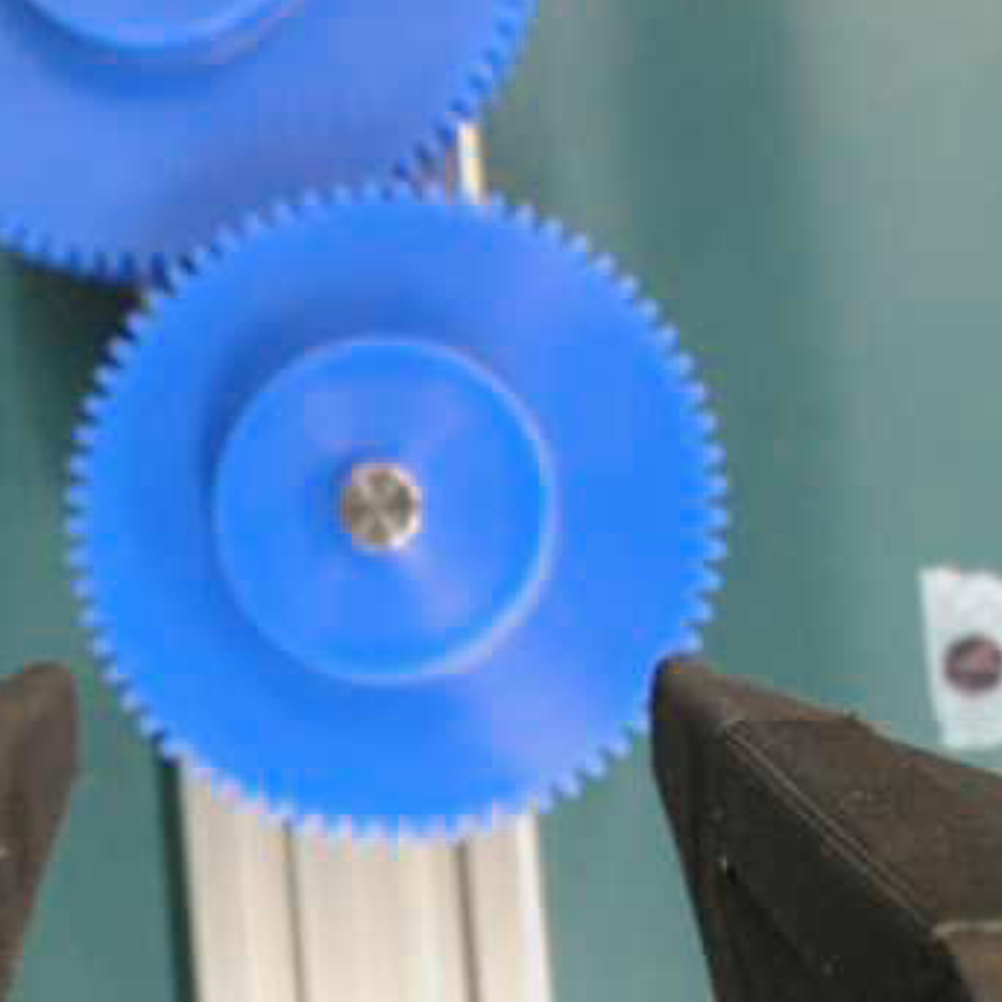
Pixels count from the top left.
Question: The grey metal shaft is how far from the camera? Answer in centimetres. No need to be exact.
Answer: 28 cm

